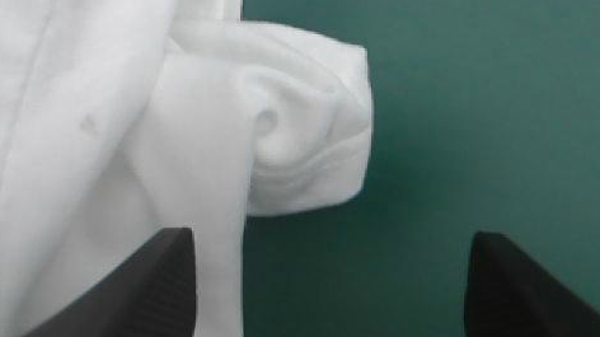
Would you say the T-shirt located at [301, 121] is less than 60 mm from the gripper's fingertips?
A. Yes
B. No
A. Yes
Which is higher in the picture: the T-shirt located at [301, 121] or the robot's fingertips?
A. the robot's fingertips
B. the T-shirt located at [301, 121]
B. the T-shirt located at [301, 121]
